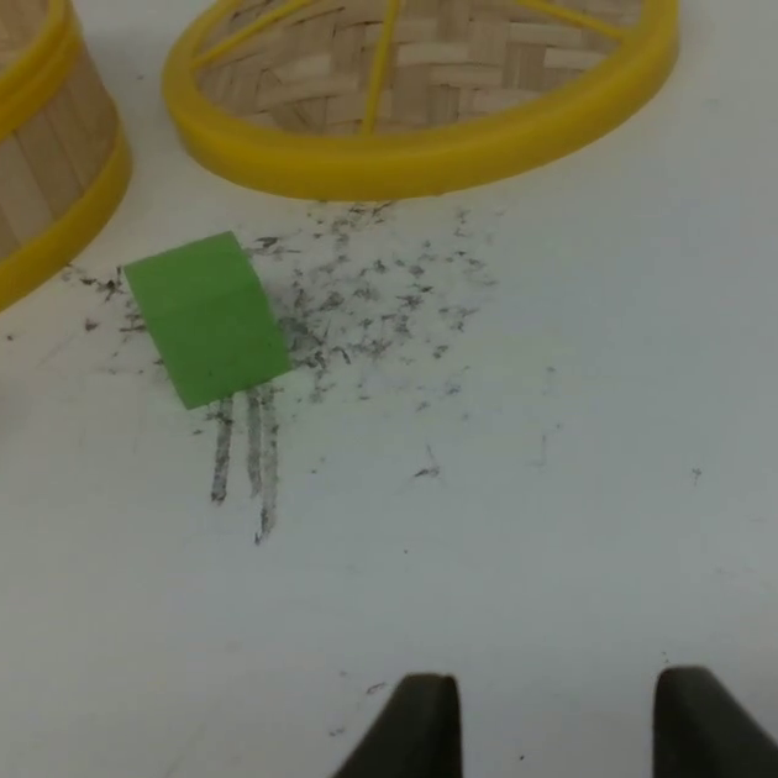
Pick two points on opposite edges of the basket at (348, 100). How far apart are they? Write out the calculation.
True span ≈ 19.5 cm
Opposite edges: (166, 100), (648, 100)
Span in pixels = 648 - 166 = 482 px
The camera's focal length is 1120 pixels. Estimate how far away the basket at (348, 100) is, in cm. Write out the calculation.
Distance from the camera = focal length × true span / span in pixels = 1120 × 19.5 / 482 = 45.3 cm
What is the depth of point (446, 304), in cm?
36.2
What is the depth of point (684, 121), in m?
0.42
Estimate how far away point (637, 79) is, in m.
0.43
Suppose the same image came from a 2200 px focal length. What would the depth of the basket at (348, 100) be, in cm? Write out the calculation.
Distance from the camera = focal length × true span / span in pixels = 2200 × 19.5 / 482 = 89.0 cm
